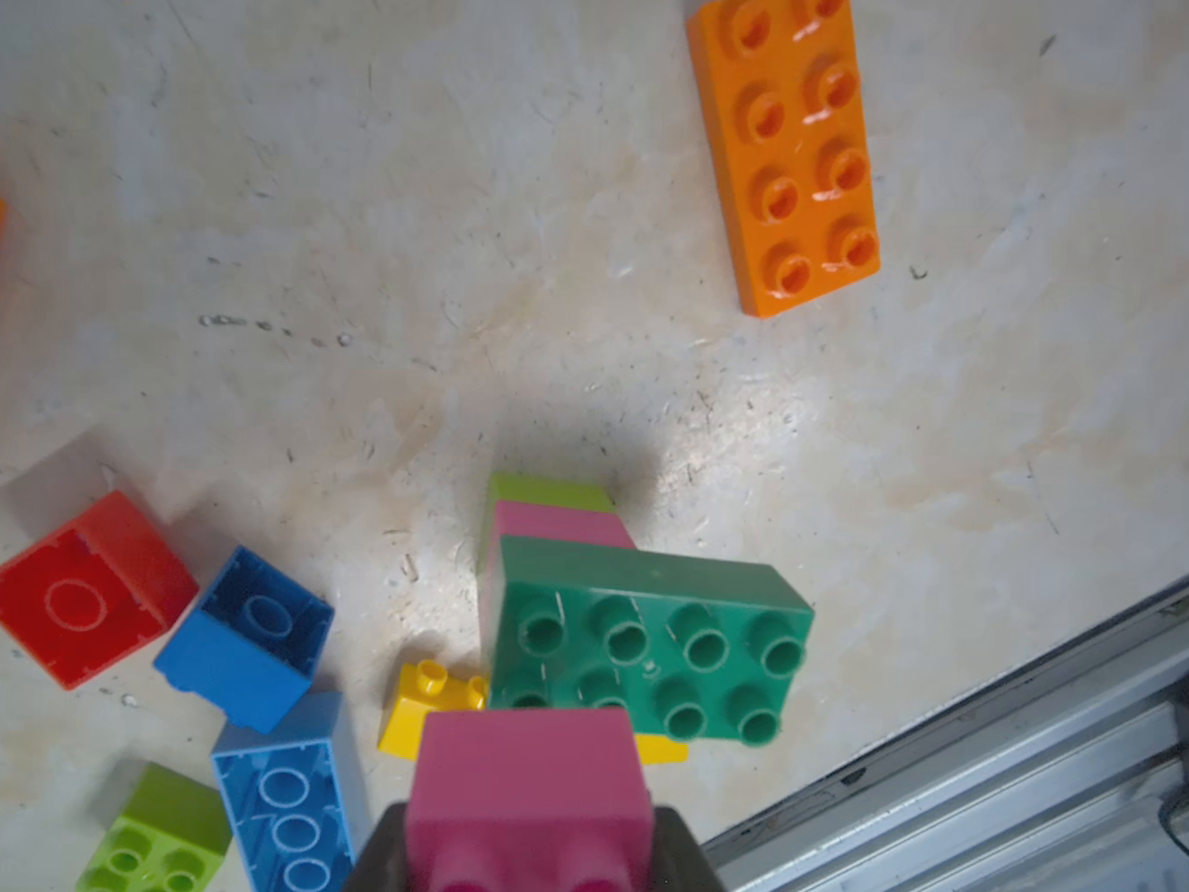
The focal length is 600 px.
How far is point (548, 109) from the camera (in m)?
0.133
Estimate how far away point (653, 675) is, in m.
0.119
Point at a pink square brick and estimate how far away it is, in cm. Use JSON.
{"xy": [532, 813], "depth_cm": 7.7}
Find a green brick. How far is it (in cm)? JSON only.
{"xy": [148, 872], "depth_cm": 17.3}
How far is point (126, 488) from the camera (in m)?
0.152
